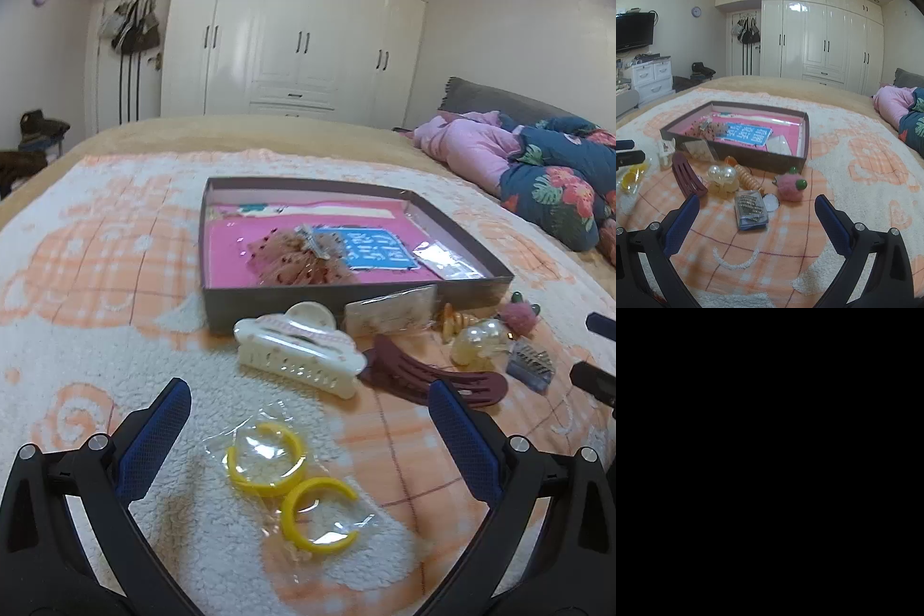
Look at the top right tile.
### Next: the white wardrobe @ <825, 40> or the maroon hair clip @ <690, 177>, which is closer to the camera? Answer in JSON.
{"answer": "maroon hair clip"}

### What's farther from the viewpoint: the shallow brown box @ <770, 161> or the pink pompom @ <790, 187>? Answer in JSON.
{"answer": "shallow brown box"}

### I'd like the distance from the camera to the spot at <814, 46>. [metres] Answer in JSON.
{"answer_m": 1.978}

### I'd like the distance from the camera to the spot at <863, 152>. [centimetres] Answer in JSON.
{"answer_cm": 30.4}

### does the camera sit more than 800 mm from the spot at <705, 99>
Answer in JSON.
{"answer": false}

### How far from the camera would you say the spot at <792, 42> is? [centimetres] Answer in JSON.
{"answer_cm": 201.9}

